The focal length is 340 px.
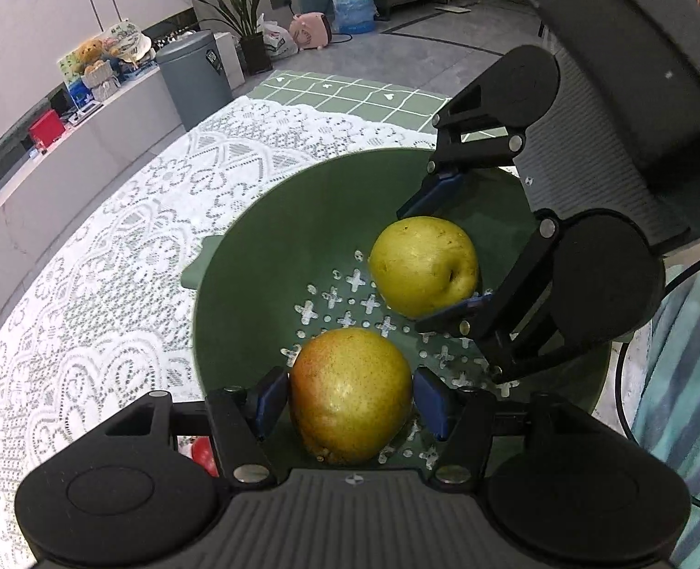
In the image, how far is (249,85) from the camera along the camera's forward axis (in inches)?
57.19

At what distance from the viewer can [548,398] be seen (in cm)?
8.7

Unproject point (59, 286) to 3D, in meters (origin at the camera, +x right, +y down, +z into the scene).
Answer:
(-0.333, 0.000, 0.289)

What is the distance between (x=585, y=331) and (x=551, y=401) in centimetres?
2.8

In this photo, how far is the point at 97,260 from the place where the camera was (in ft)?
0.986

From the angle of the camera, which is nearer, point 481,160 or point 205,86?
point 481,160

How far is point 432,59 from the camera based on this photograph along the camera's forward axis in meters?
1.457

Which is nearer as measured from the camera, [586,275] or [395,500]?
[395,500]

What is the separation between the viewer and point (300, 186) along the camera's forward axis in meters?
0.198

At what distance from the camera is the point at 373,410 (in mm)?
132

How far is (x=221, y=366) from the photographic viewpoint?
14.6 cm

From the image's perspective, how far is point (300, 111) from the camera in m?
0.402

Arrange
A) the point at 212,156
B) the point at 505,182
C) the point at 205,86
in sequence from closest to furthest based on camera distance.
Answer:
the point at 505,182
the point at 212,156
the point at 205,86

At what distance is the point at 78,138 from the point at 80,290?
1.168 meters

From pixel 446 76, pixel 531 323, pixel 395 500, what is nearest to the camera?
pixel 395 500

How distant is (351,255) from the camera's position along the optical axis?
24.4cm

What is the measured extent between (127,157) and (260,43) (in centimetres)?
89.7

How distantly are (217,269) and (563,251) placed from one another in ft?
0.509

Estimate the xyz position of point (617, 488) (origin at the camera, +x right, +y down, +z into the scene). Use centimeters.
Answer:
(5.2, 3.9, 4.2)

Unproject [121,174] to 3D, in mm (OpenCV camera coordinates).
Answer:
(-973, -473, 1178)

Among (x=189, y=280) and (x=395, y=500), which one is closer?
(x=395, y=500)

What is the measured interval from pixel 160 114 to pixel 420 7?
246.2cm

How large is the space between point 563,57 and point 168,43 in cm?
178.8
